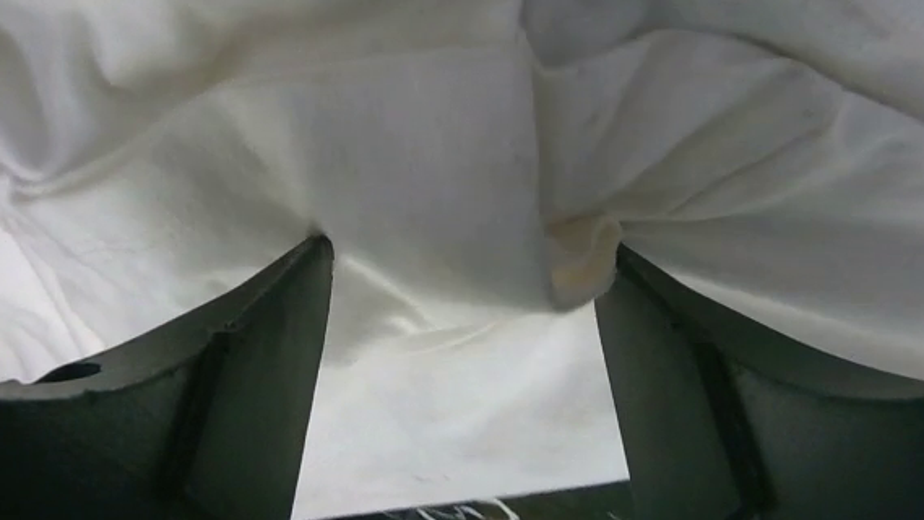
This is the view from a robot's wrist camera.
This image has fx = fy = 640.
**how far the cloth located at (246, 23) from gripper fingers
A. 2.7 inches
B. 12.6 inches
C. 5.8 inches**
A

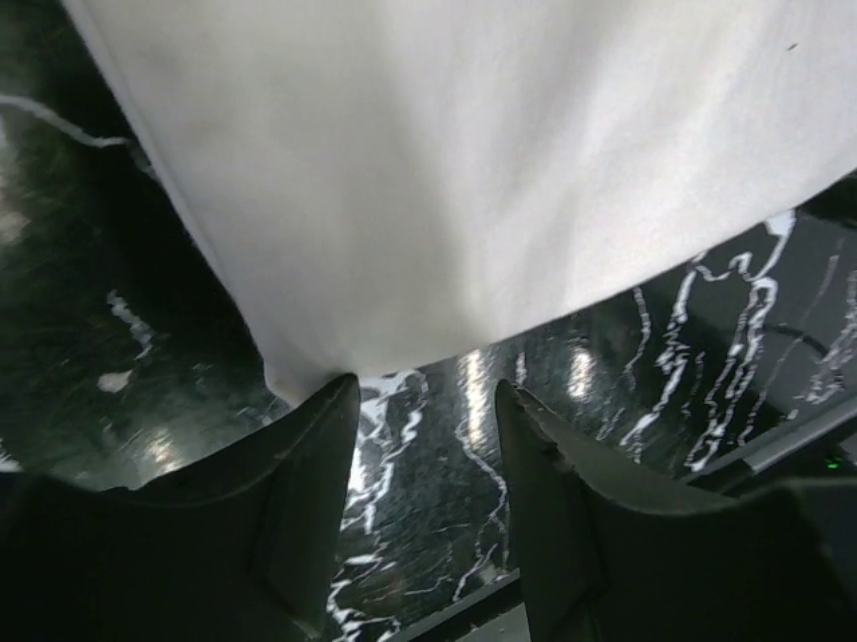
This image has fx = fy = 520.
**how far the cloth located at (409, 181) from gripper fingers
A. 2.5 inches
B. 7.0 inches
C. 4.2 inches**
A

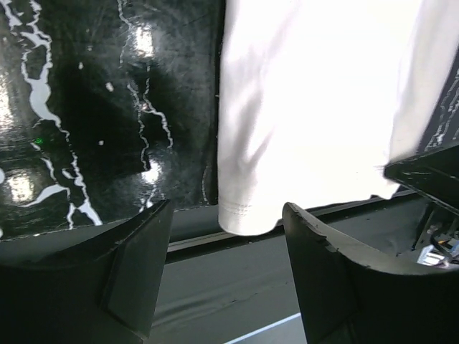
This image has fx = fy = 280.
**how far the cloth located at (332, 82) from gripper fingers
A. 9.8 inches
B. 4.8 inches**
B

